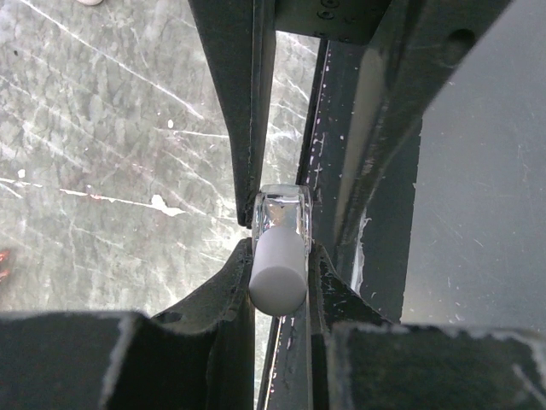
(1) For this image, determine the depth of the point at (519, 252).
Solution: about 37.8 cm
(2) For this image, determine the depth of the point at (2, 251).
Solution: about 34.6 cm
(3) For this image, determine the depth of the point at (299, 173).
Solution: about 38.1 cm
(4) For this image, determine the depth of the point at (201, 321).
Solution: about 7.4 cm
(5) For this image, determine the depth of the point at (436, 102).
Solution: about 39.5 cm
(6) For this image, determine the depth of the point at (85, 63).
Solution: about 37.9 cm
(7) Give me the depth of the point at (379, 134).
Solution: about 10.6 cm
